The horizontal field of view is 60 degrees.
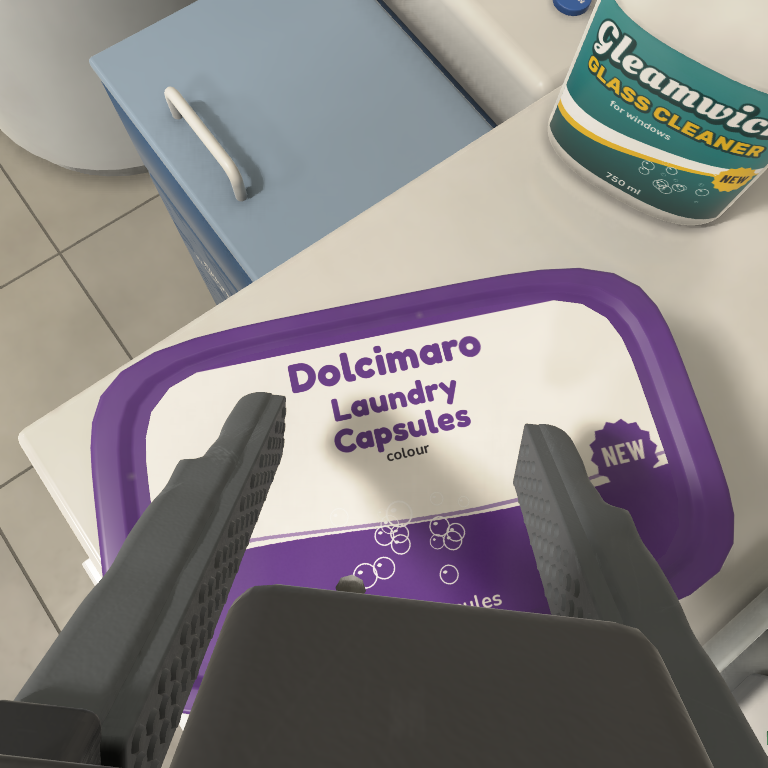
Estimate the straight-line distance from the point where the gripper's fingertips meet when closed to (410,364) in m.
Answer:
0.043

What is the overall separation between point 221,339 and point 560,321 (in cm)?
10.6

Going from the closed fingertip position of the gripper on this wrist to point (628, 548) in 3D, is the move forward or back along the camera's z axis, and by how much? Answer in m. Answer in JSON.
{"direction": "back", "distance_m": 0.052}

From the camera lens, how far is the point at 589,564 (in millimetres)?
112

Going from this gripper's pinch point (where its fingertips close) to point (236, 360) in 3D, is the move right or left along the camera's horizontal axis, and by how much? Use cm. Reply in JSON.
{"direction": "left", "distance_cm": 4.9}

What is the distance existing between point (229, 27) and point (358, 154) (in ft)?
0.586

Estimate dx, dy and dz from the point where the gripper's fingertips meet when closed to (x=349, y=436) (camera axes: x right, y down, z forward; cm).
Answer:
(-1.5, 0.2, 3.1)

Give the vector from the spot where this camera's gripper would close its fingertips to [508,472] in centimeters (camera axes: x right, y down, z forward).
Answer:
(3.2, 1.2, 3.0)

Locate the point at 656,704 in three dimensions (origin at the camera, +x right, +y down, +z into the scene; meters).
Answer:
(0.017, 0.020, 0.042)

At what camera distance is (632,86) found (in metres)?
0.292

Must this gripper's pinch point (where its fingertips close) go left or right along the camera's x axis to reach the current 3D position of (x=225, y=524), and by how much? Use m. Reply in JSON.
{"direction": "left", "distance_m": 0.031}

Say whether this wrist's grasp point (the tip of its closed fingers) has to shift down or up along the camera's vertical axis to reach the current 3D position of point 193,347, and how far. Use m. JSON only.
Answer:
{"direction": "up", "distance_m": 0.025}

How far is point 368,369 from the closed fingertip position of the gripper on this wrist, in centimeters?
4.3

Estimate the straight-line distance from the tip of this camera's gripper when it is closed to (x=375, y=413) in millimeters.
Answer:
35

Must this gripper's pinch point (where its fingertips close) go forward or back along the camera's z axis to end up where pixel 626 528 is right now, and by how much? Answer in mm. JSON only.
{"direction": "back", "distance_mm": 45}

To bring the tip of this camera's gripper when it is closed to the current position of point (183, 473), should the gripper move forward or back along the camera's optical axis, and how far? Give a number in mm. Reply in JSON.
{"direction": "back", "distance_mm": 44}

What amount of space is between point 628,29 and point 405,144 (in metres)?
0.329

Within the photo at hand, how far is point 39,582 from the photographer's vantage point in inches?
43.19

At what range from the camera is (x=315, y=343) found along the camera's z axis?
0.680ft

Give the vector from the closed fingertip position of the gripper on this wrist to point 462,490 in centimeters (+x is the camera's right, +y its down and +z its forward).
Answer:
(1.9, 1.7, 2.8)
